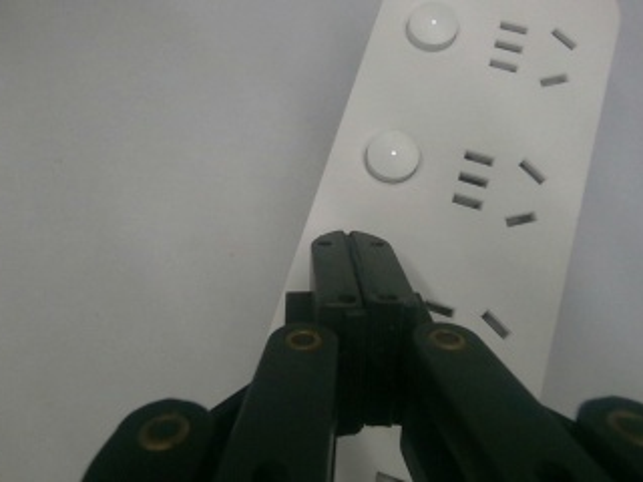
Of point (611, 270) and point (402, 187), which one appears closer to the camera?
point (402, 187)

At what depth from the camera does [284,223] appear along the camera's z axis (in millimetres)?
148

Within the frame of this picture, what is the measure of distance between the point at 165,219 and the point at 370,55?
8.5cm

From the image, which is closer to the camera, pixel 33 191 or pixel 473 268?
pixel 473 268

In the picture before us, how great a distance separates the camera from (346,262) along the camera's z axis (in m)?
0.084

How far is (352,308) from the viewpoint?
0.236ft

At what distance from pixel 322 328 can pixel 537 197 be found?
7.7 cm

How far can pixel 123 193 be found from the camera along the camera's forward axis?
15.0 centimetres

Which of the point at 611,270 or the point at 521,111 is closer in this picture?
the point at 521,111

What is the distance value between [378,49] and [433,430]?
10.5 centimetres

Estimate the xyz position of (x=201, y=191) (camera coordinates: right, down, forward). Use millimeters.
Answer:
(-42, -17, 151)

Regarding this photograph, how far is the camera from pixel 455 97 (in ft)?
0.407

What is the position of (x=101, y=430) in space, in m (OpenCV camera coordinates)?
(-0.069, 0.060, 0.133)

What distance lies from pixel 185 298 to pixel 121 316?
0.87 inches

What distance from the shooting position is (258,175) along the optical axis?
0.152 meters

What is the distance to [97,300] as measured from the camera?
142 millimetres

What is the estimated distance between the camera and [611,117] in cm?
15.7

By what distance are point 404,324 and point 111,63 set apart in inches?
6.02

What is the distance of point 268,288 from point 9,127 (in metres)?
0.115

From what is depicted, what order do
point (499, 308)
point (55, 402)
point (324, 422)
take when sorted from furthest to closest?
point (55, 402) > point (499, 308) > point (324, 422)

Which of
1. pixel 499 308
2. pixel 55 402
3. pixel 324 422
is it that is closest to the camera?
pixel 324 422

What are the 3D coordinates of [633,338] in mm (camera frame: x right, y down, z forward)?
(97, 30, 141)

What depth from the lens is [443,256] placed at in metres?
0.114
